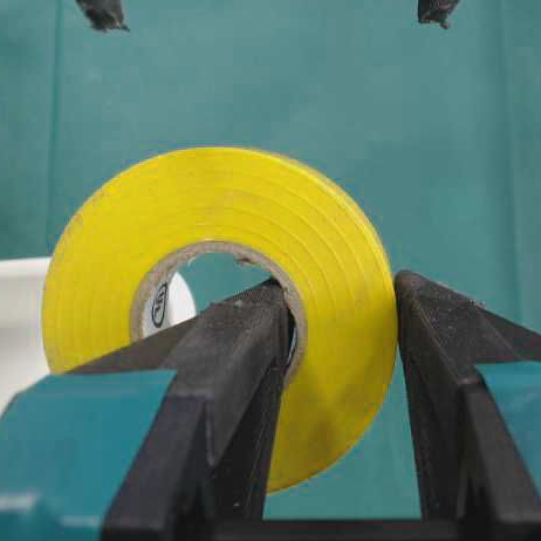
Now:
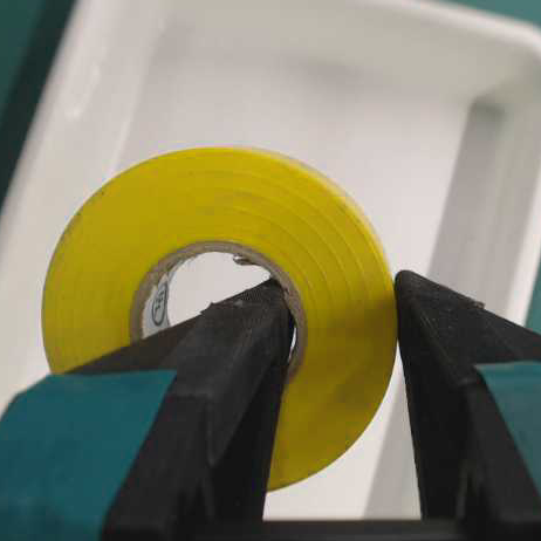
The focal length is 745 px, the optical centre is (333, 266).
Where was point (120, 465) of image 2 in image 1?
on the gripper
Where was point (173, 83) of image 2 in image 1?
out of view
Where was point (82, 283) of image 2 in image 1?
moved
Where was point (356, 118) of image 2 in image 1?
[32, 369]
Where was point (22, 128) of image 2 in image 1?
out of view
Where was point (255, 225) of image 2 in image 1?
moved
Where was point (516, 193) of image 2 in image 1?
hidden
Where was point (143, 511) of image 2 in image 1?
on the gripper
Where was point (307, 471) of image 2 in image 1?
moved
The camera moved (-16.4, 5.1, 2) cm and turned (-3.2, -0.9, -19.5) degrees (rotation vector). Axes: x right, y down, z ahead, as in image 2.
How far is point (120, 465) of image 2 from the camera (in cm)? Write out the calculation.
Match in image 1: it moves with the camera, so can't triangulate
Depth ≈ 7.8 cm
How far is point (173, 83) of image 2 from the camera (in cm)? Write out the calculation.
Match in image 1: out of view, so can't triangulate
Depth ≈ 36.6 cm
